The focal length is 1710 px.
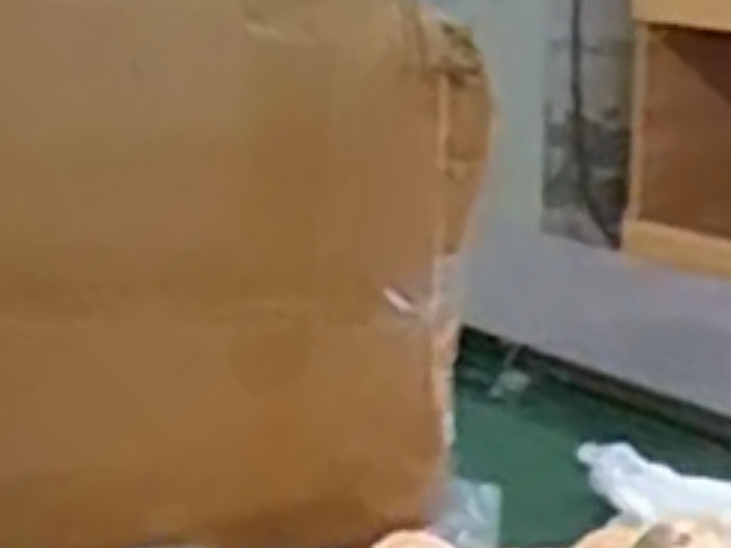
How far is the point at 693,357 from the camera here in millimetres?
1423

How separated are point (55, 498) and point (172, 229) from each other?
6.76 inches

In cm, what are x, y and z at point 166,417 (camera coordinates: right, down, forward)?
(-11.1, 8.1, 95.6)

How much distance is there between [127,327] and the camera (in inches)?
36.91

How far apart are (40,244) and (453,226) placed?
0.233 m

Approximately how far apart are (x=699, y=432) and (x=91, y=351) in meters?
0.585

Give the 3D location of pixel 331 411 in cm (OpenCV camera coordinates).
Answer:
(-1.9, 7.7, 96.2)

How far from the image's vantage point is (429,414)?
3.177ft

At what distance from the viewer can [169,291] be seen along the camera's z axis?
0.935 metres

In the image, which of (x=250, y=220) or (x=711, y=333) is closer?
(x=250, y=220)

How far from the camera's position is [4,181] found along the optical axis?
0.898 m

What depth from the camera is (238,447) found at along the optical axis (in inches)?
37.98

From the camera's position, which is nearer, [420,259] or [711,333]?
[420,259]

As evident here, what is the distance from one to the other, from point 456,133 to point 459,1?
1926 mm

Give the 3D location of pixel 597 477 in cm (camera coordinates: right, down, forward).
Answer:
(14.3, 12.7, 109.1)

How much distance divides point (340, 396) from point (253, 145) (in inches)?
5.90

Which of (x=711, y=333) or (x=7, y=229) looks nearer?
(x=7, y=229)

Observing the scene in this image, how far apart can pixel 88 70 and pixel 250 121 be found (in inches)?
3.60

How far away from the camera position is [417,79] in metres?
0.943

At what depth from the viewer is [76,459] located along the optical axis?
3.145 feet

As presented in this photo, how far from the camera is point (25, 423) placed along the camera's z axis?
0.946 meters
